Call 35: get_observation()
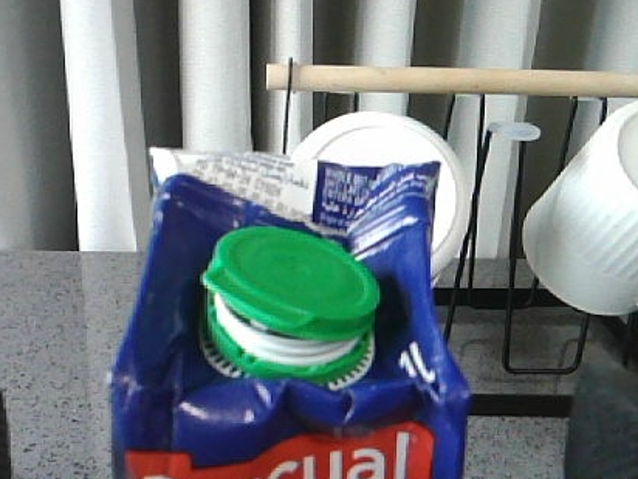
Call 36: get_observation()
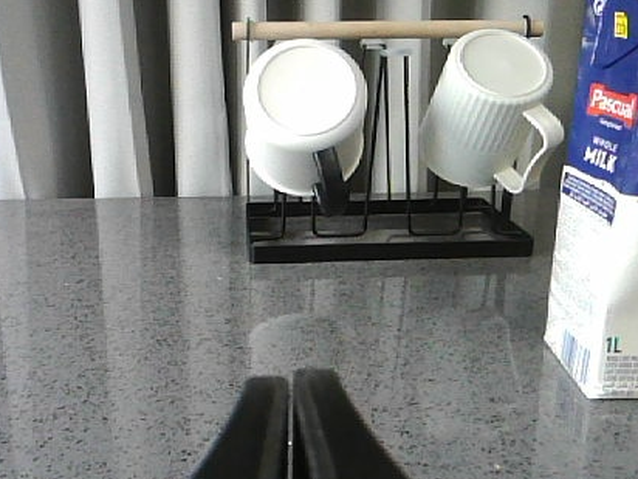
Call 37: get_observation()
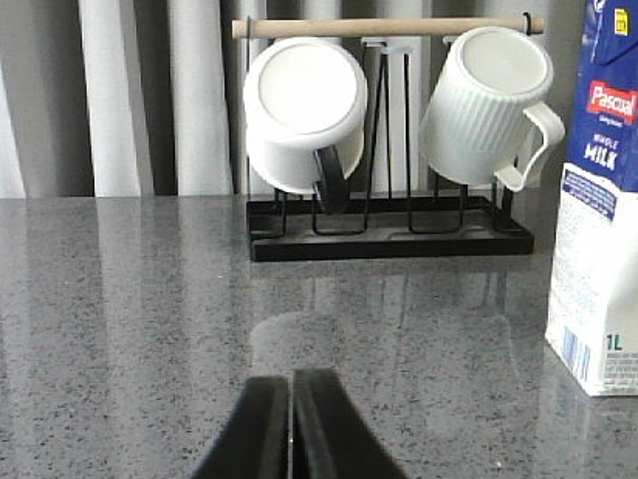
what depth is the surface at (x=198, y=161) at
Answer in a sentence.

The surface at (x=198, y=161) lies at roughly 75.8 cm from the camera.

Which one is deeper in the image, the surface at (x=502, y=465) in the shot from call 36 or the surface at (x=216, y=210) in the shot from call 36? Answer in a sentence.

As for the surface at (x=216, y=210) in the shot from call 36 and the surface at (x=502, y=465) in the shot from call 36, the farther away is the surface at (x=216, y=210) in the shot from call 36.

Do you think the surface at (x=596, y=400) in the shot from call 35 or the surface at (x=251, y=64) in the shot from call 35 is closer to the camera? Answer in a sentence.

Of the surface at (x=596, y=400) in the shot from call 35 and the surface at (x=251, y=64) in the shot from call 35, the shallower in depth is the surface at (x=596, y=400) in the shot from call 35.

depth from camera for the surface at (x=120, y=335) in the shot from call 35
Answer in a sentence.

The surface at (x=120, y=335) in the shot from call 35 appears at a camera distance of 48.1 cm.

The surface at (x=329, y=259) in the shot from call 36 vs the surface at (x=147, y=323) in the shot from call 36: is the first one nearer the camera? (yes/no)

No

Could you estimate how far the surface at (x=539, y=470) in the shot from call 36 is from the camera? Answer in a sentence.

In camera coordinates, the surface at (x=539, y=470) in the shot from call 36 has a depth of 33.5 cm.

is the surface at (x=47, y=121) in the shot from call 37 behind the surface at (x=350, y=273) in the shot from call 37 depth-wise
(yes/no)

Yes

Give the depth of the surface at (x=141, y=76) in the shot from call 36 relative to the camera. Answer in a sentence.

From the lens, the surface at (x=141, y=76) in the shot from call 36 is about 74.5 cm away.

